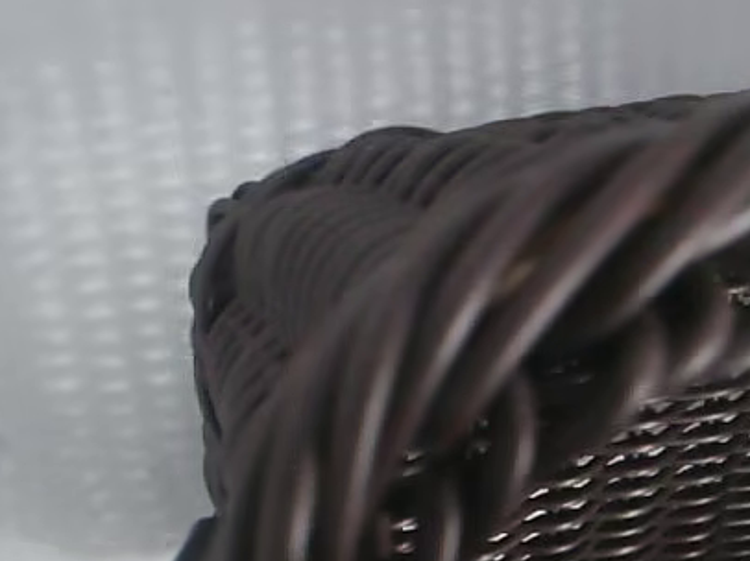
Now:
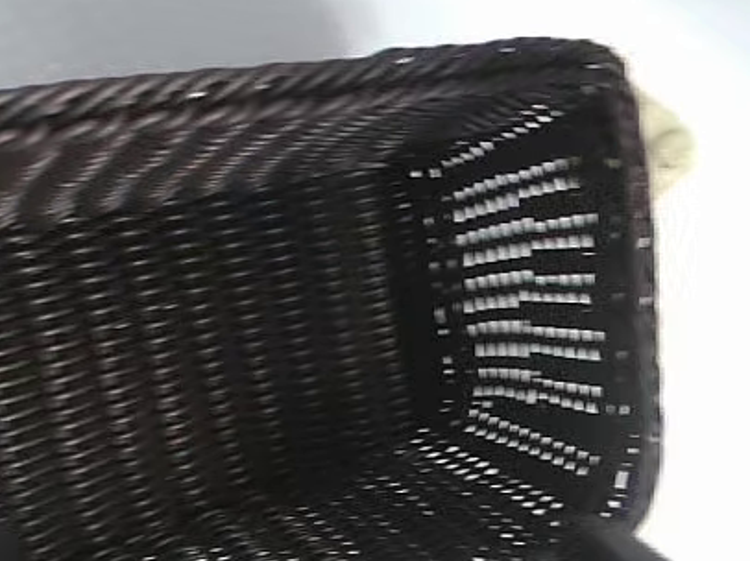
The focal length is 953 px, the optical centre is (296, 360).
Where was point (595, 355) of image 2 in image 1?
out of view
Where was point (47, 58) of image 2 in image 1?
out of view
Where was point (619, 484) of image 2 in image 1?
out of view
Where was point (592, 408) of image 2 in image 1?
out of view
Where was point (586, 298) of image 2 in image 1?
out of view
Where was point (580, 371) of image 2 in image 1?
out of view
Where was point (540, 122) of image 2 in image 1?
out of view
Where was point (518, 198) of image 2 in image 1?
out of view
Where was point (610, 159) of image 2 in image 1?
out of view
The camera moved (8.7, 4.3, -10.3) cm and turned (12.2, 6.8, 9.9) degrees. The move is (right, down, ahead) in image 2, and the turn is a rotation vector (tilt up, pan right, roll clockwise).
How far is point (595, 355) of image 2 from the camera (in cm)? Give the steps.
Match in image 1: out of view, so can't triangulate
Depth by eye ≈ 35.9 cm
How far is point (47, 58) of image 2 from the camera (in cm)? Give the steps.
Match in image 1: out of view, so can't triangulate
Depth by eye ≈ 34.6 cm
